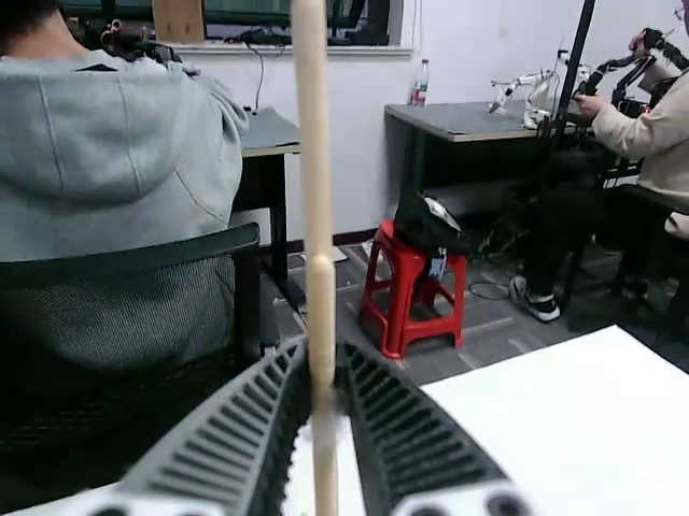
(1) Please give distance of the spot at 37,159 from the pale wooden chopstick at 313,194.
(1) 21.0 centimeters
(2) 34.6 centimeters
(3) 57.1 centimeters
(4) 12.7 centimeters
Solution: 3
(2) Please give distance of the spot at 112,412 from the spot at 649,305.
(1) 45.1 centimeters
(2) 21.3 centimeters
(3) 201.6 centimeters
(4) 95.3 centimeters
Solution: 3
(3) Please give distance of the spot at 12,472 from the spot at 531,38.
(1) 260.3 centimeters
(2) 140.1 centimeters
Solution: 1
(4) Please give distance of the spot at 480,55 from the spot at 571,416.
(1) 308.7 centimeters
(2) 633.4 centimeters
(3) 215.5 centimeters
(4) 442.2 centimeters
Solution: 3
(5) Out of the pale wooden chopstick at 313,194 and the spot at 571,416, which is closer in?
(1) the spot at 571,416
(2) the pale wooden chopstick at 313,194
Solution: 2
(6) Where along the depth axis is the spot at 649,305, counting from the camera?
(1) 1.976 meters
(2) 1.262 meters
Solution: 1
